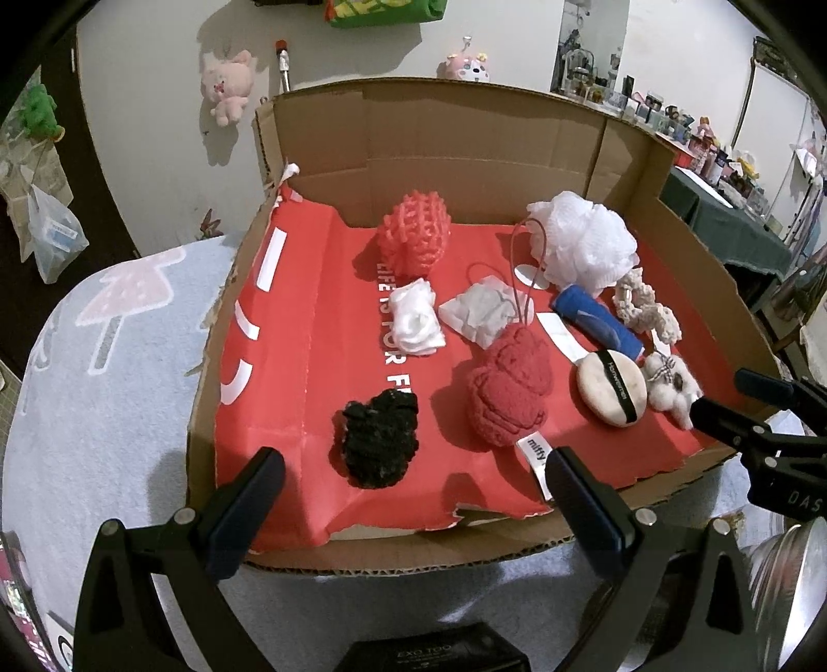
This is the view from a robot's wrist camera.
the white cloth wad at pixel 416,316 distance to camera = 184 mm.
the white cloth wad at pixel 416,316 width estimate = 27 mm.
the red plush rabbit pouch at pixel 509,392/the cardboard box at pixel 464,134 farther from lens = The cardboard box.
breadth of the black scrunchie at pixel 379,439 = 35 mm.
